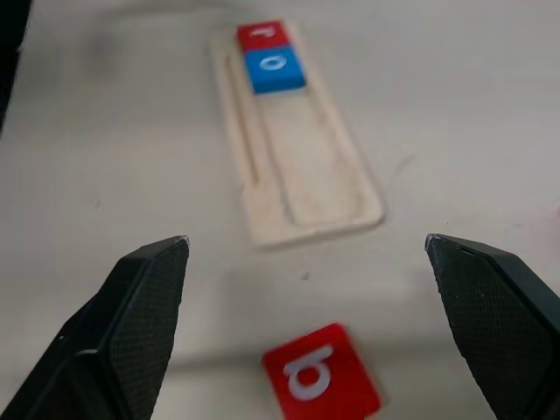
**Checking: how far is the surface at 231,30 from my camera right now?**
About 0.232 m

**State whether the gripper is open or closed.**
Open.

**Any idea how far the surface at 402,388 is from the surface at 302,155?**
About 0.104 m

**Tell me the distance between the surface at 340,249 and the red block @ 320,375.**
About 0.048 m

**Which would the camera see as farther away: the surface at 265,28 or the red block @ 320,375?**
The surface at 265,28

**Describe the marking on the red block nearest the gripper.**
It has a pale, rounded letter-like shape with a stem, resembling a lowercase letter.

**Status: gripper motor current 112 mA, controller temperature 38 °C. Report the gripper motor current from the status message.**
The gripper motor current is 112 mA.

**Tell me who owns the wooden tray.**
Can't tell from the photo.

